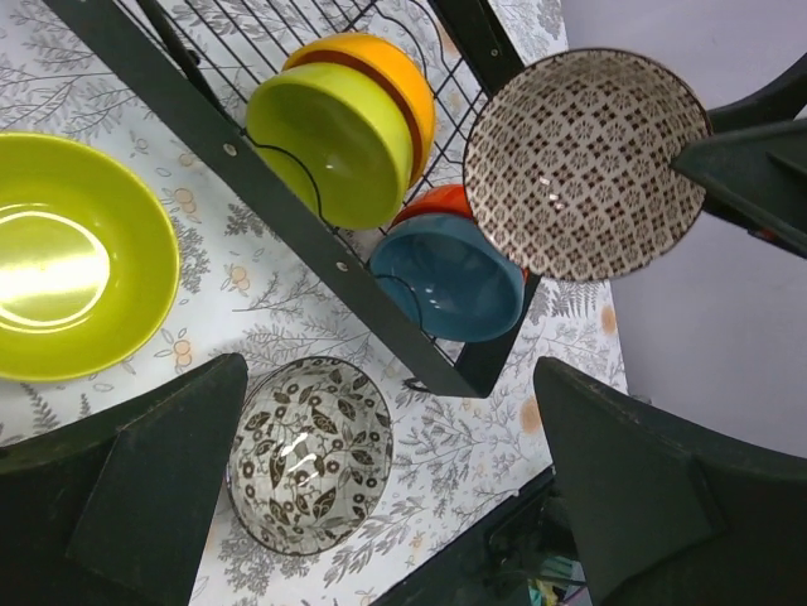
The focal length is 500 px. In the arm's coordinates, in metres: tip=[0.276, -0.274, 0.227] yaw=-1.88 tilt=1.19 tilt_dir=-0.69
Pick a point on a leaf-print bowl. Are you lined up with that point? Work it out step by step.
Leaf-print bowl: pixel (312, 447)
Where the gripper would land if it went straight down: (166, 376)
Offset right in the image ~ 0.098 m
Offset up in the image ~ -0.047 m
Image right, in the arm's axes = (cos(yaw), sin(yaw)) = (cos(-1.88), sin(-1.88)) = (-0.304, -0.953)
Image up, in the arm's axes = (-sin(yaw), cos(yaw)) = (0.953, -0.304)
Move = offset right * image right + offset up * image up = 0.098 * (-0.304, -0.953) + (-0.047) * (0.953, -0.304) = (-0.075, -0.079) m
Target = tip + move = (0.276, -0.274) + (-0.075, -0.079) = (0.201, -0.353) m
Distance to move = sqrt((-0.075)**2 + (-0.079)**2) = 0.109 m
Lined up (within 0.02 m)? 0.109 >= 0.02, so no
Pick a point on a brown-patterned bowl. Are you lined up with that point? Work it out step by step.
Brown-patterned bowl: pixel (575, 192)
Where the gripper would land if it went straight down: (166, 376)
Offset right in the image ~ 0.140 m
Offset up in the image ~ 0.097 m
Image right, in the arm's axes = (cos(yaw), sin(yaw)) = (cos(-1.88), sin(-1.88)) = (-0.304, -0.953)
Image up, in the arm's axes = (-sin(yaw), cos(yaw)) = (0.953, -0.304)
Move = offset right * image right + offset up * image up = 0.140 * (-0.304, -0.953) + 0.097 * (0.953, -0.304) = (0.050, -0.163) m
Target = tip + move = (0.276, -0.274) + (0.050, -0.163) = (0.326, -0.437) m
Distance to move = sqrt(0.050**2 + (-0.163)**2) = 0.170 m
Lined up (within 0.02 m)? 0.170 >= 0.02, so no
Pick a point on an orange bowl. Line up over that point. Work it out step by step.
Orange bowl: pixel (371, 56)
Where the gripper would land if it went straight down: (166, 376)
Offset right in the image ~ 0.059 m
Offset up in the image ~ 0.178 m
Image right, in the arm's axes = (cos(yaw), sin(yaw)) = (cos(-1.88), sin(-1.88)) = (-0.304, -0.953)
Image up, in the arm's axes = (-sin(yaw), cos(yaw)) = (0.953, -0.304)
Move = offset right * image right + offset up * image up = 0.059 * (-0.304, -0.953) + 0.178 * (0.953, -0.304) = (0.152, -0.110) m
Target = tip + move = (0.276, -0.274) + (0.152, -0.110) = (0.428, -0.384) m
Distance to move = sqrt(0.152**2 + (-0.110)**2) = 0.188 m
Lined up before the move (within 0.02 m)? 0.188 >= 0.02, so no
